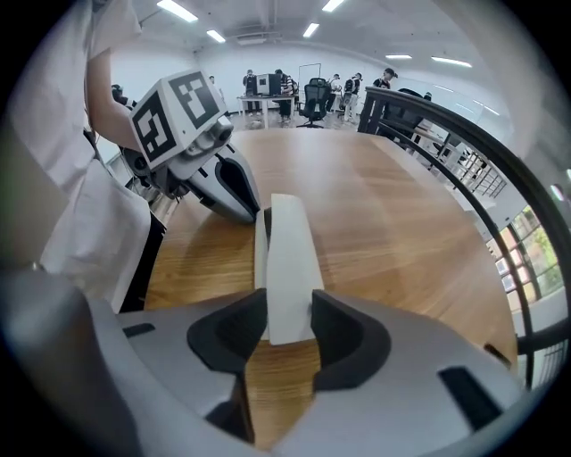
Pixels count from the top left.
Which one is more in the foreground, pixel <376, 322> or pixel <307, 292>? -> Pixel <376, 322>, I think.
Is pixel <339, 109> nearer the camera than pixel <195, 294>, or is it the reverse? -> Pixel <195, 294> is nearer.
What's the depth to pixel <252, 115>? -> Pixel <252, 115> sits about 3.709 meters away.
